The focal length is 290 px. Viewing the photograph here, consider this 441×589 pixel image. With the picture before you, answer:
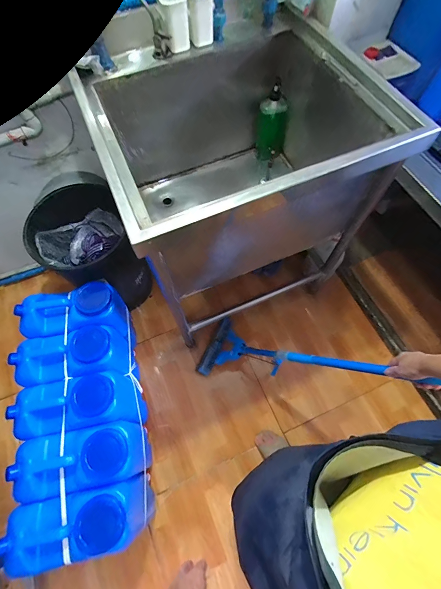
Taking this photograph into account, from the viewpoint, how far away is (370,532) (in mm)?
223

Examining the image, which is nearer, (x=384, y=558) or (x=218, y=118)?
(x=384, y=558)

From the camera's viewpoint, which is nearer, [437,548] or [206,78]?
[437,548]

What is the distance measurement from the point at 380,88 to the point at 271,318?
3.134ft

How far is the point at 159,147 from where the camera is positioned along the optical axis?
113.5 centimetres

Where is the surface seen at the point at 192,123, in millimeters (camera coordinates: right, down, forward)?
(-109, -666, 1142)

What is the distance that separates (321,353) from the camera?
1390mm

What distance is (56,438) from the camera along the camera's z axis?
0.865 m

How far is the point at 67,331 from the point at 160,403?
536 mm

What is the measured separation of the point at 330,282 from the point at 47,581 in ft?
5.540

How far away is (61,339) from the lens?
1018mm

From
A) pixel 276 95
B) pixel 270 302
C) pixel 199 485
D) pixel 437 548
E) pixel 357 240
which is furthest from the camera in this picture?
pixel 357 240

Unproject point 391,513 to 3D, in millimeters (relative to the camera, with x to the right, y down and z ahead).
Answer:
(138, 177, 233)

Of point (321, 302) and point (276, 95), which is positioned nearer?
point (276, 95)

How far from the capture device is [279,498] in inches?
18.85

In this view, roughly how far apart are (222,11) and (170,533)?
1.720 m

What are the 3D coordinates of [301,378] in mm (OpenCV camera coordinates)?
(365, 381, 1298)

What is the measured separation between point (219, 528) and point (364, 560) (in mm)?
1120

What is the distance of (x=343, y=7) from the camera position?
2.672ft

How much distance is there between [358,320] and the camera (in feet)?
4.781

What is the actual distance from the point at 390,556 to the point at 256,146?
50.00 inches

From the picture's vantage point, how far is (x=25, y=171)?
3.602 feet

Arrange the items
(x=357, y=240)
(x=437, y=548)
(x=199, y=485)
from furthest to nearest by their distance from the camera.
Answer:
(x=357, y=240), (x=199, y=485), (x=437, y=548)
